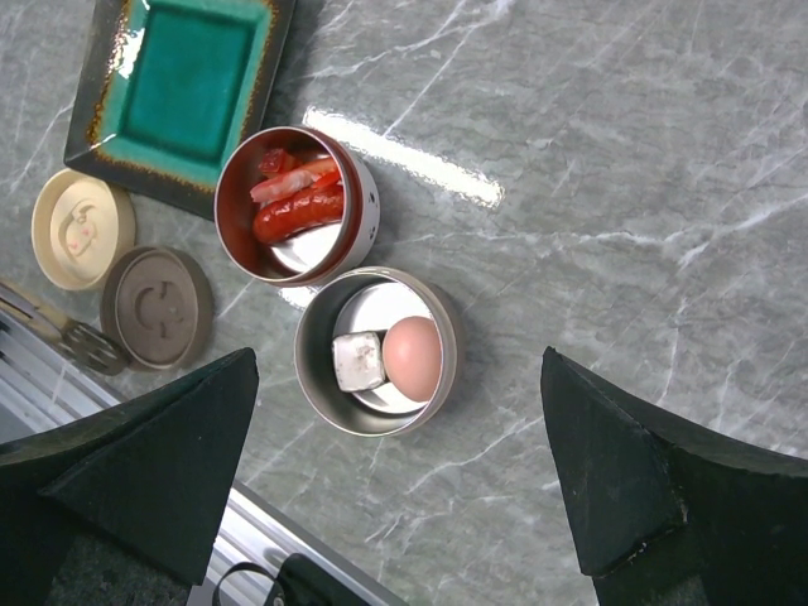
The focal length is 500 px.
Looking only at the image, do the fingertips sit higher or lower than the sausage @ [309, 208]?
lower
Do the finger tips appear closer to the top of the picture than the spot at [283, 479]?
yes
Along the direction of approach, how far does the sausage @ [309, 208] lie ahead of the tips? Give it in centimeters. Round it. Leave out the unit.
20
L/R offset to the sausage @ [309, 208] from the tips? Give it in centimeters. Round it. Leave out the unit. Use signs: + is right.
-7
